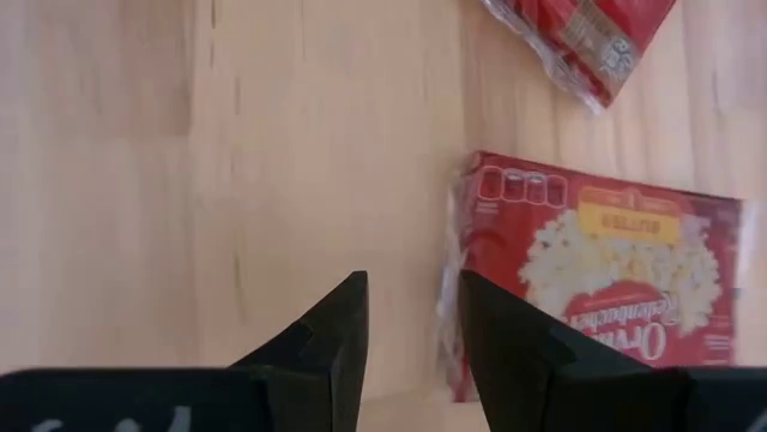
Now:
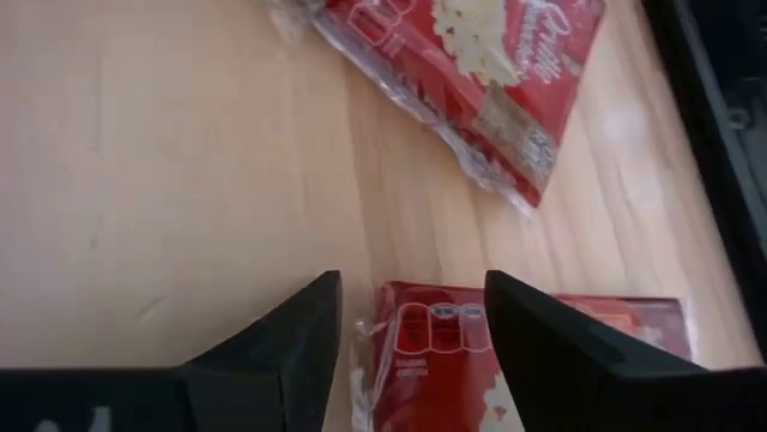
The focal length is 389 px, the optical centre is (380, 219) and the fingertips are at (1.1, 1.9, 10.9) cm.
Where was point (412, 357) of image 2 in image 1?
[488, 201]
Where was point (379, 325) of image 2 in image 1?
[468, 177]
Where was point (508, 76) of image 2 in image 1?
out of view
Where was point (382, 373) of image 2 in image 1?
[467, 207]
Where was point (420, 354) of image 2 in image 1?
[494, 200]
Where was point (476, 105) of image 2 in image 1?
[565, 16]
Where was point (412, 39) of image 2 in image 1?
out of view
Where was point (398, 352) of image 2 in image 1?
[479, 196]
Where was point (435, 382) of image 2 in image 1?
[502, 219]
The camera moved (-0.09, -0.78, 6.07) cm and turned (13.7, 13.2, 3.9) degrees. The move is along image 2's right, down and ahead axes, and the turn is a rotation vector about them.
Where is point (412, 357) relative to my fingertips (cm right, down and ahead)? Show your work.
In image 1: (488, 201)
Lens distortion: small
Without the rotation = (488, 201) rotated by (-13.7, -13.2, -3.9) degrees = (398, 290)
Shift in y = 290 − 357 = -67 px
Pixels from centre = 290 − 219 = 71 px
Depth = (focal length × move down − pixels from centre × move ahead) / shift = (389 × (-0.78) − 71 × 6.07) / (-67) = (-303.42 − 430.97) / (-67) = -734.39 / (-67) = 11.0 cm
Right of the camera = (x − centre x) × depth / focal length = (412 − 380) × 11.0 / 389 = 0.9 cm
Down from the camera = (y − centre y) × depth / focal length = (357 − 219) × 11.0 / 389 = 3.9 cm
From the fingertips = (right, down, depth) − fingertips = (0.9, 3.9, 11.0) − (1.1, 1.9, 10.9) = (-0.2, 2.0, 0.1) cm
Between the fingers? no
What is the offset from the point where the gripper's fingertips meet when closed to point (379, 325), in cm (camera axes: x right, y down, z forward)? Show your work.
In image 1: (468, 177)
Lens distortion: small
Without the rotation = (468, 177) rotated by (-13.7, -13.2, -3.9) degrees = (377, 268)
Shift in y = 268 − 325 = -57 px
Pixels from centre = 268 − 219 = 49 px
Depth = (focal length × move down − pixels from centre × move ahead) / shift = (389 × (-0.78) − 49 × 6.07) / (-57) = (-303.42 − 297.43) / (-57) = -600.85 / (-57) = 10.5 cm
Right of the camera = (x − centre x) × depth / focal length = (379 − 380) × 10.5 / 389 = 0.0 cm
Down from the camera = (y − centre y) × depth / focal length = (325 − 219) × 10.5 / 389 = 2.9 cm
From the fingertips = (right, down, depth) − fingertips = (0.0, 2.9, 10.5) − (1.1, 1.9, 10.9) = (-1.1, 1.0, -0.4) cm
Between the fingers? yes
